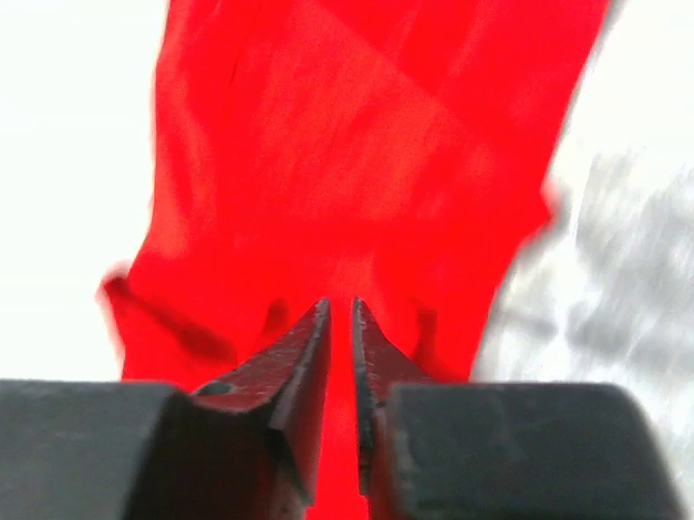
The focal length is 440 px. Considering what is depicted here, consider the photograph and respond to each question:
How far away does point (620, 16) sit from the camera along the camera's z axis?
0.586 ft

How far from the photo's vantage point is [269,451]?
0.060 metres

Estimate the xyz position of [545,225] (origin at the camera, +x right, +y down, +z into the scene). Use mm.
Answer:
(91, -16, 197)

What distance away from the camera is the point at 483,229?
205 millimetres

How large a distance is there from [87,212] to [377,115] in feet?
0.670

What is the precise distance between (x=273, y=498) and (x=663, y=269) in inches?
7.46

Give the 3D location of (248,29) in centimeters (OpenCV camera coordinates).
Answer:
(-5.4, -12.6, 23.6)

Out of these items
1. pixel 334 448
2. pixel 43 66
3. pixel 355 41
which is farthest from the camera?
pixel 43 66

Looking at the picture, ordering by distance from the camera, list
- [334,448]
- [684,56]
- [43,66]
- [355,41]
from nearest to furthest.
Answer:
[684,56]
[355,41]
[334,448]
[43,66]

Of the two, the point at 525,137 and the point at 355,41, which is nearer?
the point at 525,137

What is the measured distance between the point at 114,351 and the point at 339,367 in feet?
0.538

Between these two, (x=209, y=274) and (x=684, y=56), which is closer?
(x=684, y=56)

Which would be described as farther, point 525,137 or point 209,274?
point 209,274

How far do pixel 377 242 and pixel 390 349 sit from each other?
0.126 meters

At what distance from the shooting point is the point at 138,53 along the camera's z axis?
262 mm

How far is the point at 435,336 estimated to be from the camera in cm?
21.6

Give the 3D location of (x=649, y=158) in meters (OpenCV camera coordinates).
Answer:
(0.129, -0.043, 0.181)

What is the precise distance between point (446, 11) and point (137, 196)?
0.207 m

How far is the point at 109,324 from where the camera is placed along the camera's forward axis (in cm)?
29.1

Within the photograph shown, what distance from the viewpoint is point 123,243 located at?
0.281m

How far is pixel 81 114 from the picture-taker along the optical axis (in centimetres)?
28.2

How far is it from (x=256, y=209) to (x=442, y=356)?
12.7cm

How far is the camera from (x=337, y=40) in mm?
221
